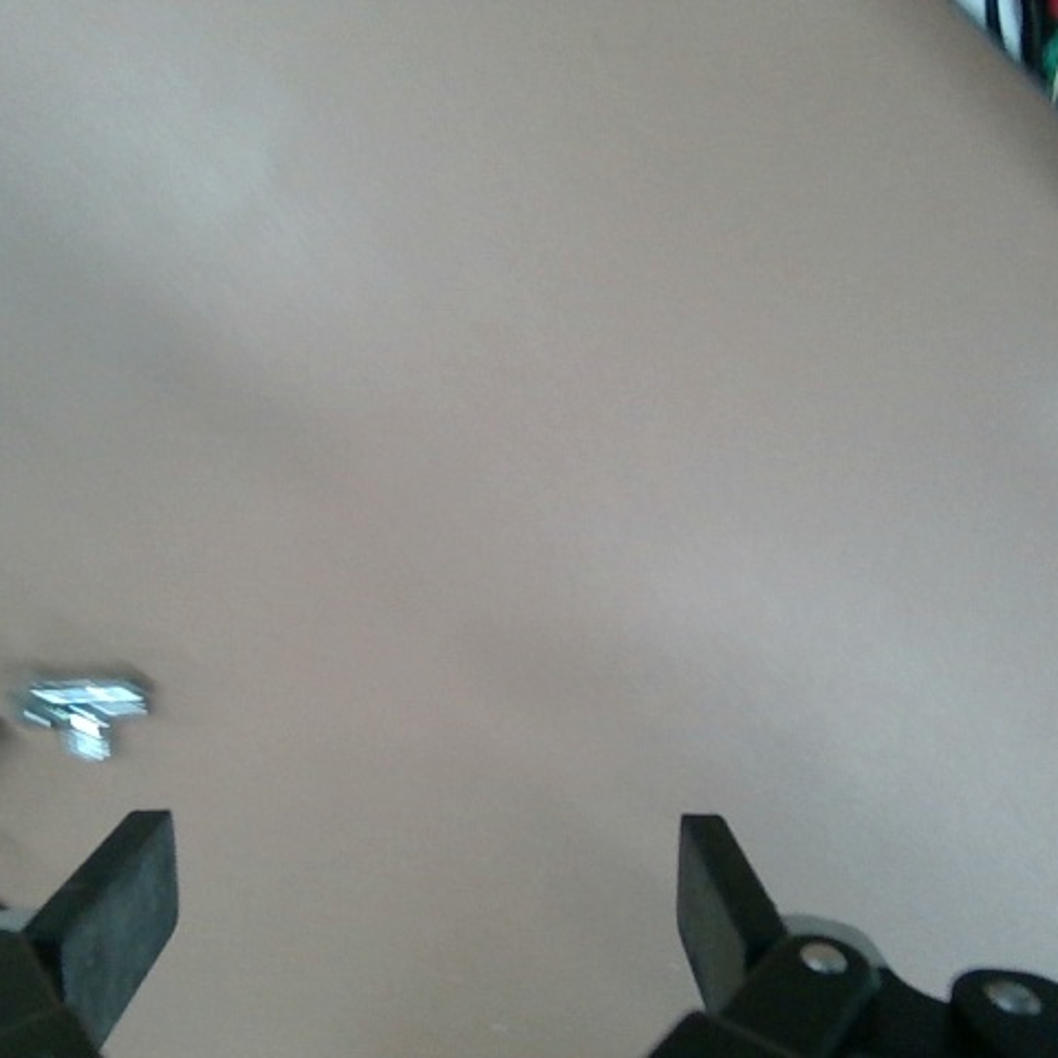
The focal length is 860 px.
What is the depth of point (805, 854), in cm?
43.0
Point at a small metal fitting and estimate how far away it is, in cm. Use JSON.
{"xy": [80, 706], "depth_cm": 40.2}
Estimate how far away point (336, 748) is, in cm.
42.1
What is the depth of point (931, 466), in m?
0.41
